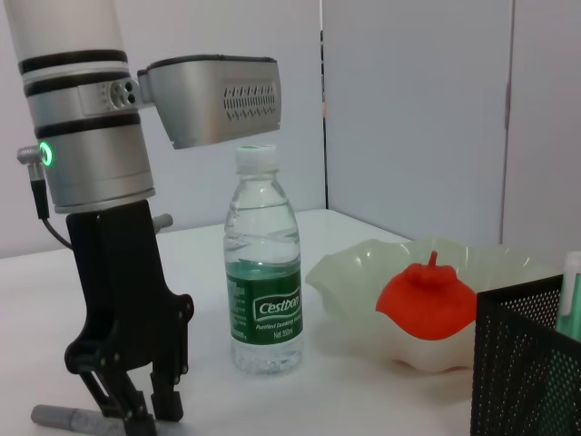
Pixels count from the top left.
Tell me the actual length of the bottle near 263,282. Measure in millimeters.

Somewhere around 175 mm.

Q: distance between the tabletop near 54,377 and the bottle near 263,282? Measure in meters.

My estimate is 0.190 m.

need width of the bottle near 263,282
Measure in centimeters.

I'd put it at 5.8 cm.

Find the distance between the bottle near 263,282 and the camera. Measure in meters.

The camera is 0.410 m from the bottle near 263,282.

